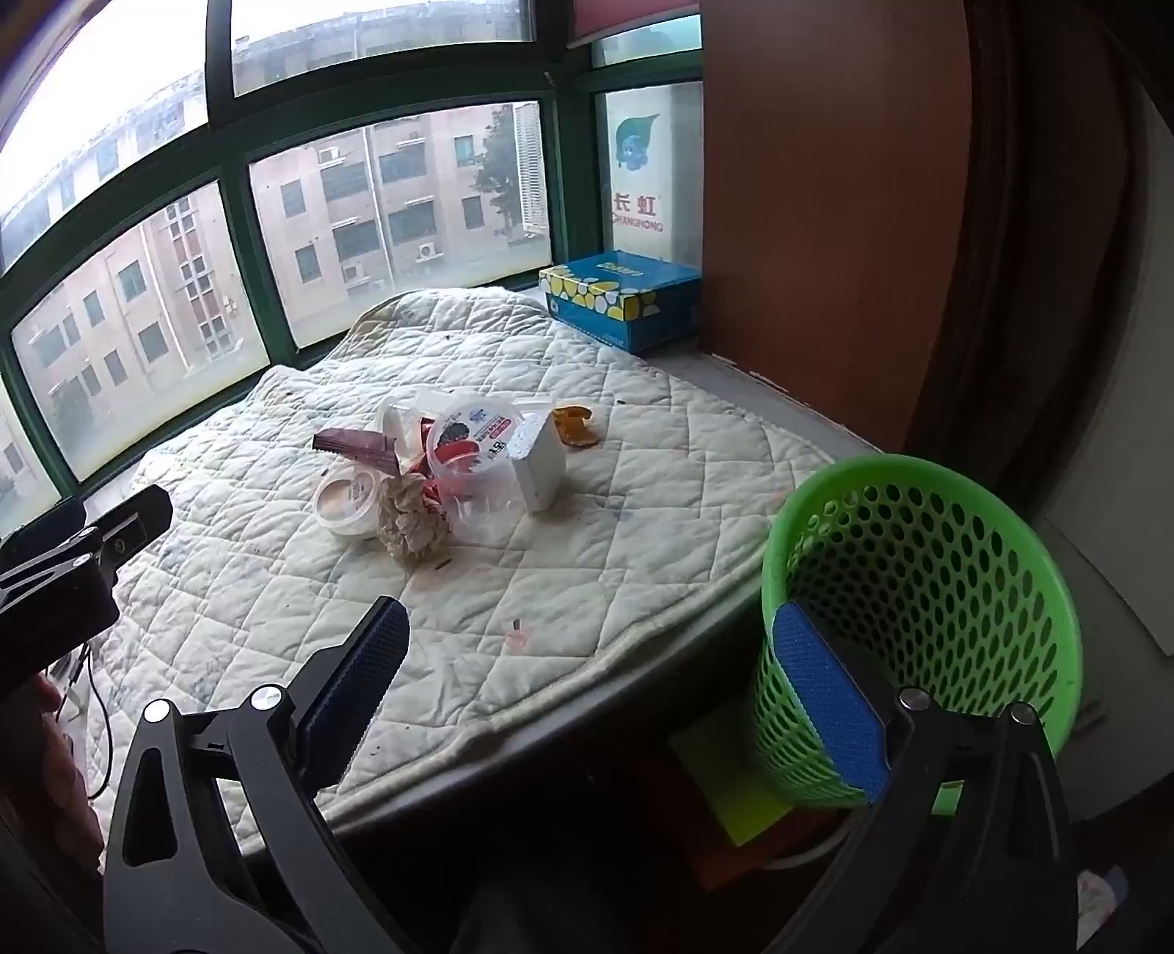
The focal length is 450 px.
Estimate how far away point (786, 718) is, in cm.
24.5
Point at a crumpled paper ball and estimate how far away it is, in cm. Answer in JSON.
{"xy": [413, 525], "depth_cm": 31.5}
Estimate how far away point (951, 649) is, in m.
0.302
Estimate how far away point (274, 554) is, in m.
0.346
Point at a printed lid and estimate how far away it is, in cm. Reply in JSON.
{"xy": [478, 459], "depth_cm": 36.4}
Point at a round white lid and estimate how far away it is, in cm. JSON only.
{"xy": [349, 501], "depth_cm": 33.8}
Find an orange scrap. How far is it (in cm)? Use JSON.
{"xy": [574, 426], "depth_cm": 42.7}
